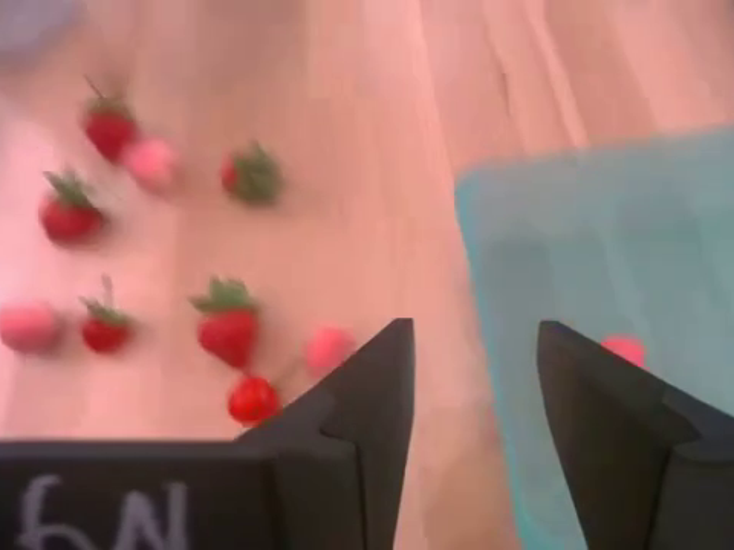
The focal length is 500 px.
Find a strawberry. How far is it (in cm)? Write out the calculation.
Position in the image: (231, 323)
Opposite edges: (224, 280), (224, 361)
Span in the image = 361 - 280 = 81 px
Actual span ≈ 4.6 cm
Distance from the camera = focal length × actual span / span in the image = 500 × 4.6 / 81 = 28.4 cm
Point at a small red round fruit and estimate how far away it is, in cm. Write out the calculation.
Position in the image: (254, 402)
Opposite edges: (235, 419), (269, 385)
Span in the image = √((269 - 235)² + (419 - 385)²) = 48 px
Actual span ≈ 2.4 cm
Distance from the camera = focal length × actual span / span in the image = 500 × 2.4 / 48 = 25.0 cm
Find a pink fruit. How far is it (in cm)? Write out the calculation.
Position in the image: (26, 320)
Opposite edges: (28, 303), (28, 352)
Span in the image = 352 - 303 = 49 px
Actual span ≈ 2.9 cm
Distance from the camera = focal length × actual span / span in the image = 500 × 2.9 / 49 = 29.6 cm
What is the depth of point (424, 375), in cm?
27.8
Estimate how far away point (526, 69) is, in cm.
36.7
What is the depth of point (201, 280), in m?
0.313
